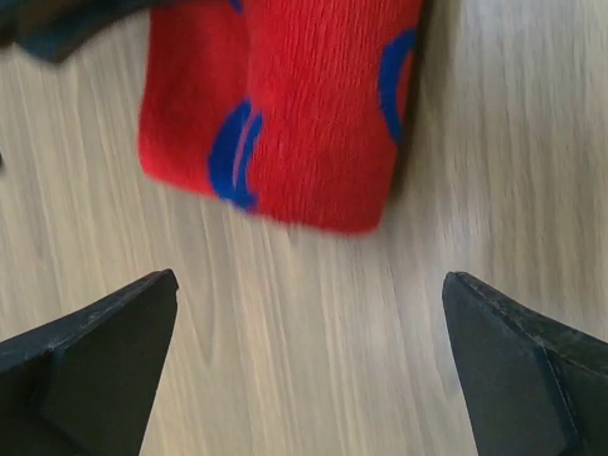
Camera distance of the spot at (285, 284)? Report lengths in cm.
Close to 23.3 centimeters.
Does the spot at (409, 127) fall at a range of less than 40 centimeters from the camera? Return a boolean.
true
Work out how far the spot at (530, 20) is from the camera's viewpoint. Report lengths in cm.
15.5 centimeters from the camera.
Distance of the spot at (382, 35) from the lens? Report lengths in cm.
Maybe 15.8 centimeters.
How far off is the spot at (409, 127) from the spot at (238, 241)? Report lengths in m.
~0.104 meters
